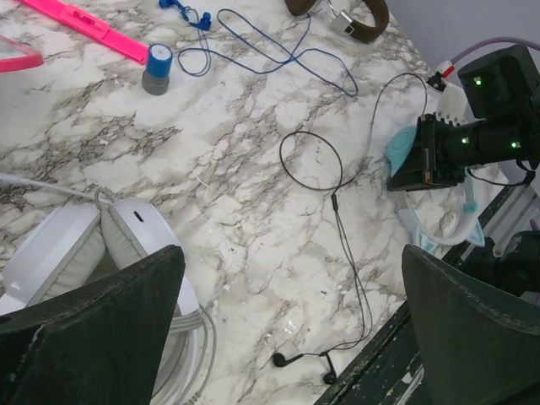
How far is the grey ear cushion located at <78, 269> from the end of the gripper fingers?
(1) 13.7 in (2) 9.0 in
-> (2)
